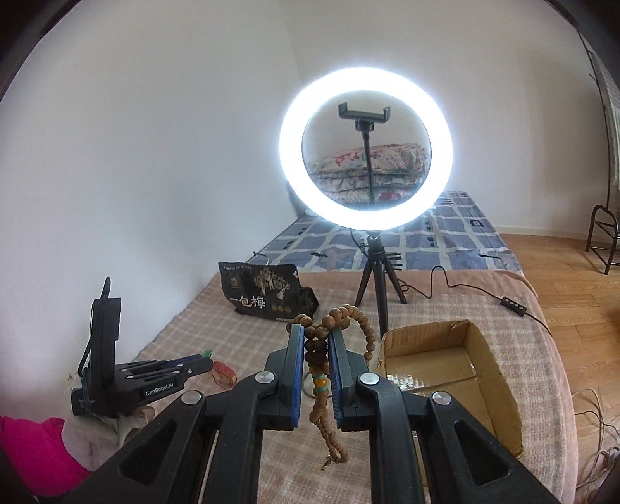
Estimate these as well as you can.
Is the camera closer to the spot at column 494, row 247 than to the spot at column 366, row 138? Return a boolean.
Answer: False
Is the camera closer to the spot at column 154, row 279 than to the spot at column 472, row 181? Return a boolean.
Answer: True
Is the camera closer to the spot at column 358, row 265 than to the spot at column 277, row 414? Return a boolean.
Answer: False
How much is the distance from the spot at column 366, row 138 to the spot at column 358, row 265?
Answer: ~47.7 centimeters
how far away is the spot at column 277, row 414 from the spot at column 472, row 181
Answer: ~175.0 centimeters
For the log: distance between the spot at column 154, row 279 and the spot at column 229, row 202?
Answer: ~42.5 centimeters
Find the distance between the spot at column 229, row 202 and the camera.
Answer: ~86.5 centimeters
